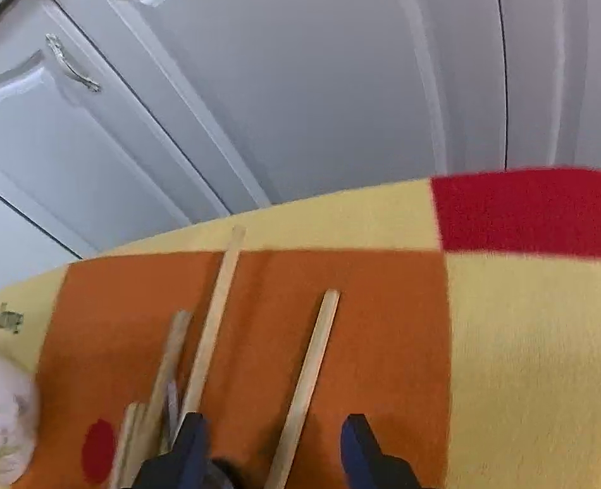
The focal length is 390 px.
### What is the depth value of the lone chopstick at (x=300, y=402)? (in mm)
~144 mm

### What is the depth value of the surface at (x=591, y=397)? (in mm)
~107 mm

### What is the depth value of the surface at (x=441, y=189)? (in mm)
~183 mm

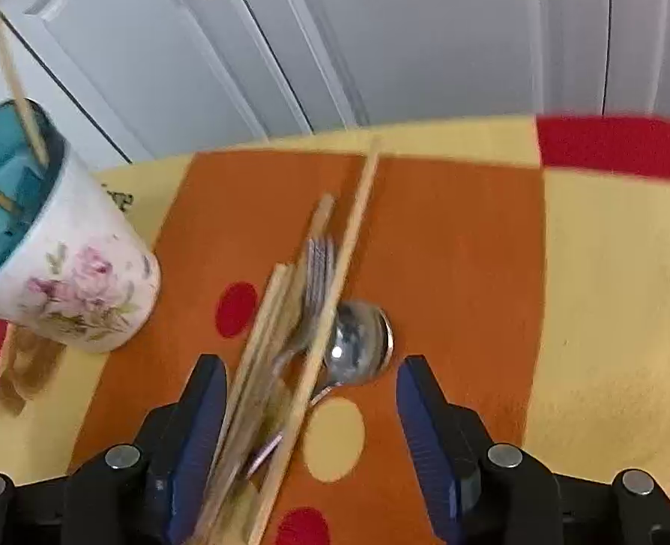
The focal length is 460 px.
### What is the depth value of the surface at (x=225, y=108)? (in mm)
~712 mm

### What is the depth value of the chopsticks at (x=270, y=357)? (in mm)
~245 mm

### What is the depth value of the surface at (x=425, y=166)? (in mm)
~275 mm

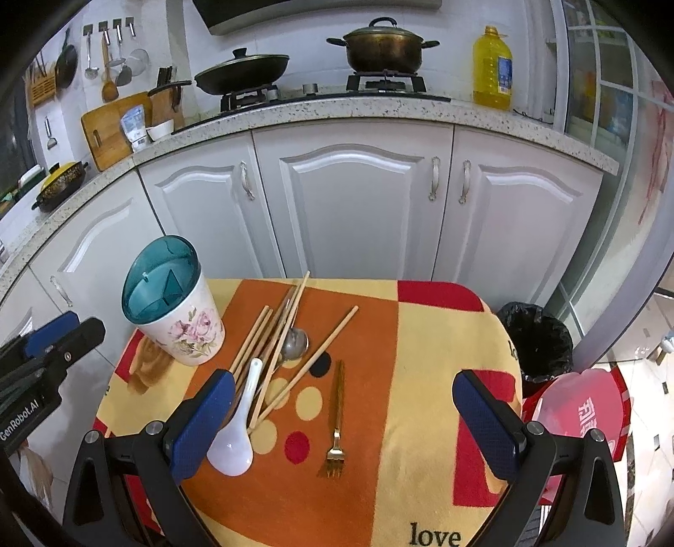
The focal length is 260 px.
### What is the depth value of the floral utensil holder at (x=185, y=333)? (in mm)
~265 mm

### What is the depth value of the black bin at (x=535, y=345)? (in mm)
~640 mm

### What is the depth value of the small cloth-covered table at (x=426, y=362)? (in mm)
~298 mm

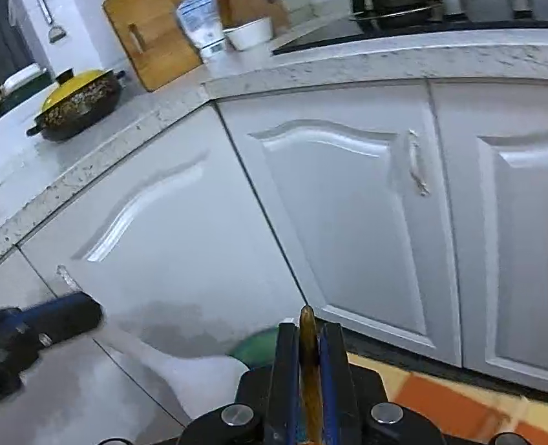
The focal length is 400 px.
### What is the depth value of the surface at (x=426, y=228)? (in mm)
~625 mm

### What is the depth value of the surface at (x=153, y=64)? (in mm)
~927 mm

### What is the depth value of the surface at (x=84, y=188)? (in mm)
~620 mm

